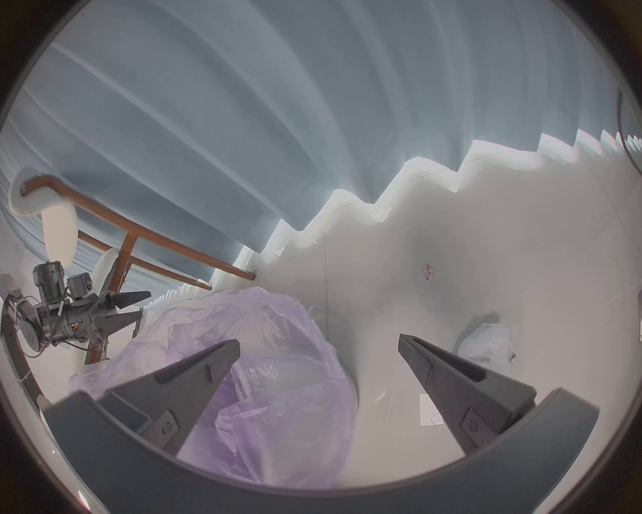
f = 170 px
- Which is closer to the camera if you compare point (449, 266) and point (390, 179)?
- Point (449, 266)
- Report the depth value at point (401, 248). [mm]
- 339 mm
- Is point (276, 149) farther from the camera than point (457, 302), or is it the other way around?
- Point (276, 149)
- Please report the distance between the lens and point (426, 281). [mm]
- 287 mm
- How far into the scene is point (369, 410), counting from the camera (mm)?
- 241 mm
- In the actual world, point (401, 248) is how far from point (390, 179) (mm)?
- 167 mm
